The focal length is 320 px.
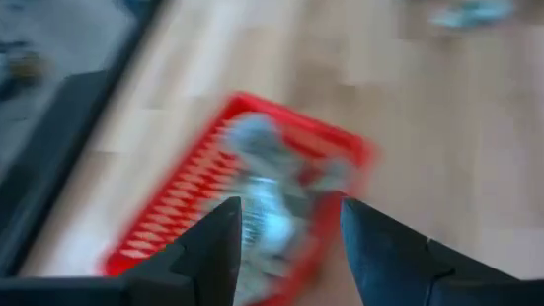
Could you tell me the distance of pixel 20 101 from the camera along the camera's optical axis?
89.61 inches

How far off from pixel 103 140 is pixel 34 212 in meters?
0.096

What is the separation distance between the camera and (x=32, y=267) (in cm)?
29.0

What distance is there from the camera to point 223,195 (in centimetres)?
22.4

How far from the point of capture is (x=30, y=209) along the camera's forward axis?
12.11 inches

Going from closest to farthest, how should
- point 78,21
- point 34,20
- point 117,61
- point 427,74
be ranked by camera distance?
1. point 427,74
2. point 117,61
3. point 78,21
4. point 34,20

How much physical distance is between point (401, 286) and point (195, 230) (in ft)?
0.160

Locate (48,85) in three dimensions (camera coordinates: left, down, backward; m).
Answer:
(1.598, -0.484, -2.229)

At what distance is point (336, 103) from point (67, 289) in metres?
0.248

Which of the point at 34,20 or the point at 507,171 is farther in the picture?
the point at 34,20

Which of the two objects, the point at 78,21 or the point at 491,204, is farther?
the point at 78,21

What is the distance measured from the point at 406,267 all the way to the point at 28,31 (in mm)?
3705

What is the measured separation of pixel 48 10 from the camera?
2.905 m

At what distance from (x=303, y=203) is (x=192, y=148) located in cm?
8.5

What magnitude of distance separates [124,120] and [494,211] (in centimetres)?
34.3

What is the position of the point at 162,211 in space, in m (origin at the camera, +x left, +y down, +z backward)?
(0.074, 0.040, -0.214)

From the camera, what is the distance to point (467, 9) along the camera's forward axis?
264mm

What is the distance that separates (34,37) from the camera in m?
2.722

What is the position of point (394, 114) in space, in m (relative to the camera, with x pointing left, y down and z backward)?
(-0.091, -0.029, -0.241)

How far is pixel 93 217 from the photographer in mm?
295

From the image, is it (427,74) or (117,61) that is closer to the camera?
(427,74)

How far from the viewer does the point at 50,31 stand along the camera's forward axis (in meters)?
2.663

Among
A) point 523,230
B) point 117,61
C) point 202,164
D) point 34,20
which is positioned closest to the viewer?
point 523,230
